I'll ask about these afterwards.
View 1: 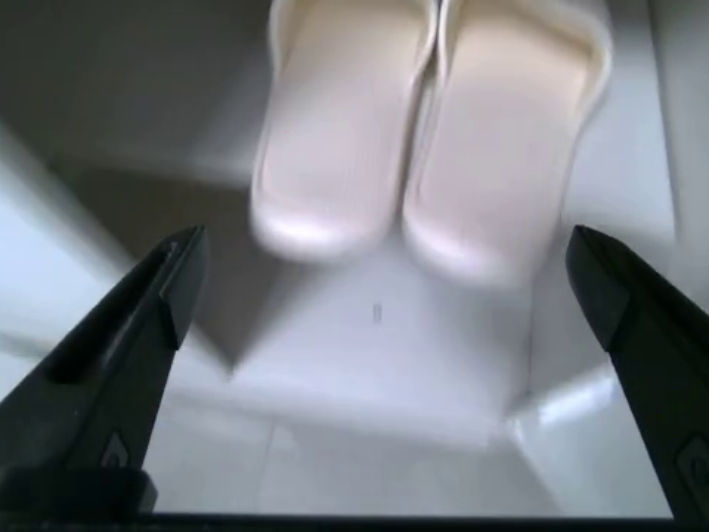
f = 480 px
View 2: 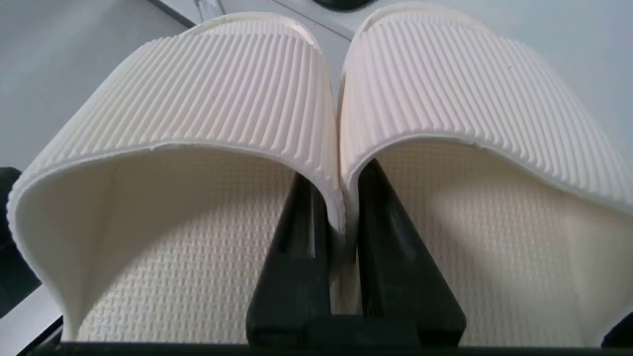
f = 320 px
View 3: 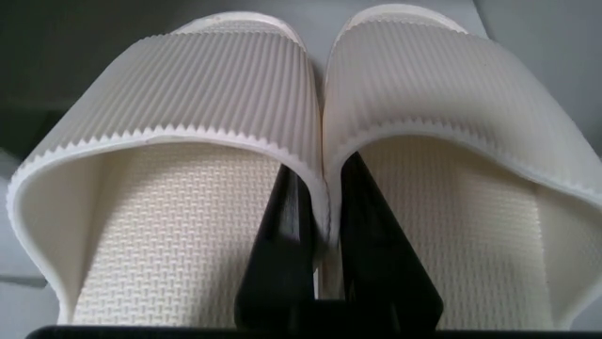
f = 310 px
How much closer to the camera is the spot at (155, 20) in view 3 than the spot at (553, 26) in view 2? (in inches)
2.9

